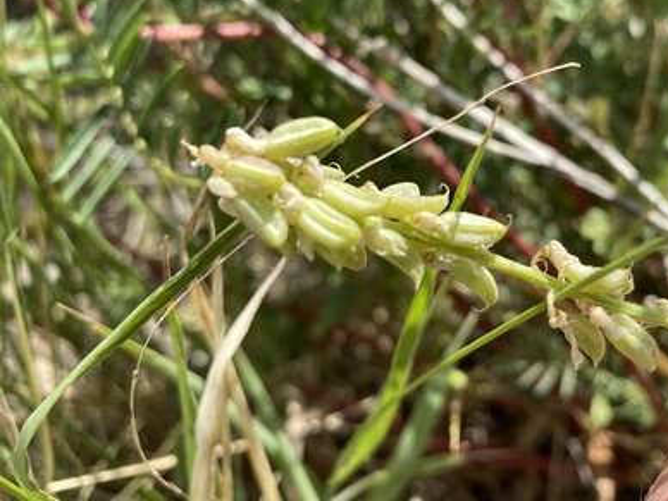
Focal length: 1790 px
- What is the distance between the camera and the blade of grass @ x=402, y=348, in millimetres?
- Approx. 200 mm
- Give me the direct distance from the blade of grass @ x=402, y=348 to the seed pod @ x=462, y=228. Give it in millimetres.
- Approx. 32 mm
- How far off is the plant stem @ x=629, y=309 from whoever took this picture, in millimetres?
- Approx. 175 mm
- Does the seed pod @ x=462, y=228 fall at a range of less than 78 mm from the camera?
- Nope
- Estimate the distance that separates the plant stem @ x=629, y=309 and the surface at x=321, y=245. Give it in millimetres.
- Approx. 31 mm
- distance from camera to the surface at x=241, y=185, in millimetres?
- Approx. 166 mm
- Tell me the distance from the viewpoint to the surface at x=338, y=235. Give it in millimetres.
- Approx. 164 mm
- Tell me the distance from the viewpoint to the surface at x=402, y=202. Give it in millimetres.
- Approx. 170 mm
